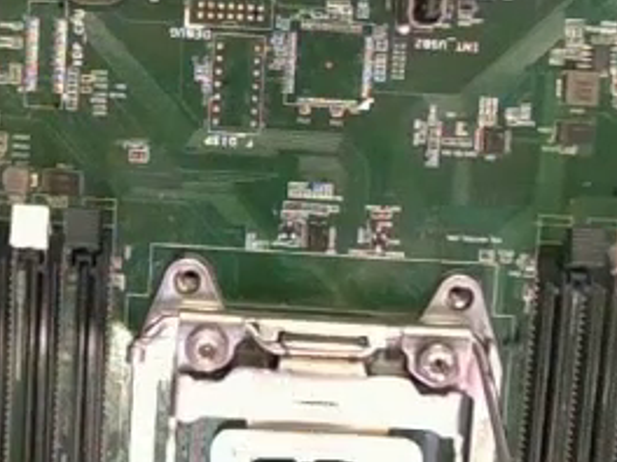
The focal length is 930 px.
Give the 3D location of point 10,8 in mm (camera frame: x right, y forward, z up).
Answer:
(-60, 179, 45)

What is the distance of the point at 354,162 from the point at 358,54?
0.071ft

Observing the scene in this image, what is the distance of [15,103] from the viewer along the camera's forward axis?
0.599ft

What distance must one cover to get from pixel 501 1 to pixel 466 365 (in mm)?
74

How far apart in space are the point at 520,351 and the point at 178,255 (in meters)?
0.07

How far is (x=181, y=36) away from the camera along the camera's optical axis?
0.599 ft

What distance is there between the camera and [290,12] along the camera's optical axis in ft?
0.60

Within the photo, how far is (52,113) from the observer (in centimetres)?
18.3

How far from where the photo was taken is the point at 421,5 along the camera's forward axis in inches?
6.85

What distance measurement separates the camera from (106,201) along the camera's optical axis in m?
0.19

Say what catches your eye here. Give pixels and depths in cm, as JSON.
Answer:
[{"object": "green motherboard", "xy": [326, 85], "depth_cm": 18.6}]

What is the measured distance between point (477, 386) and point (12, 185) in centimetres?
10.3

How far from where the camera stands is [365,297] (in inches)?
7.64

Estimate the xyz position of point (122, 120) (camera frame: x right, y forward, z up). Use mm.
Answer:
(-38, 185, 22)

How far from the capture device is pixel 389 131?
0.619 feet
